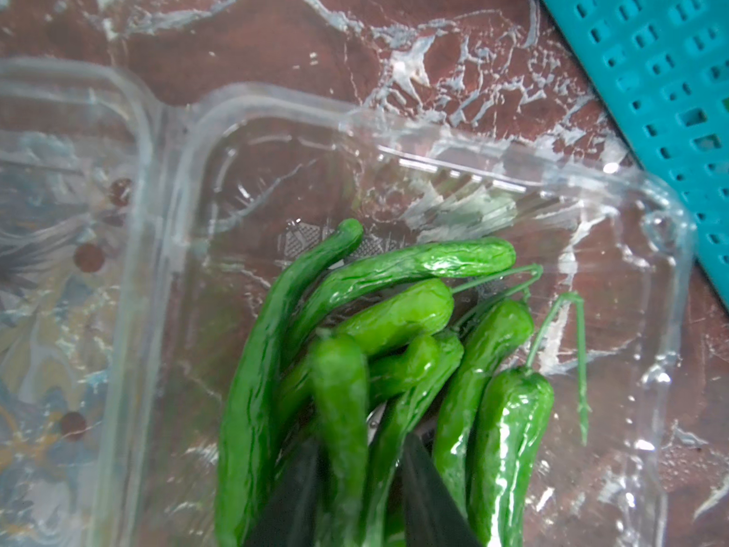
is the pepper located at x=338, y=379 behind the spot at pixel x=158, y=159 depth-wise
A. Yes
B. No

B.

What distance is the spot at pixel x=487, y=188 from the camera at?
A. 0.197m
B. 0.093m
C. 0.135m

C.

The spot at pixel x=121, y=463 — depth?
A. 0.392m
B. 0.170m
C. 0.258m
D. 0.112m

D.

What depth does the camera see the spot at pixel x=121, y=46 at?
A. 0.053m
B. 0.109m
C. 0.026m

B.

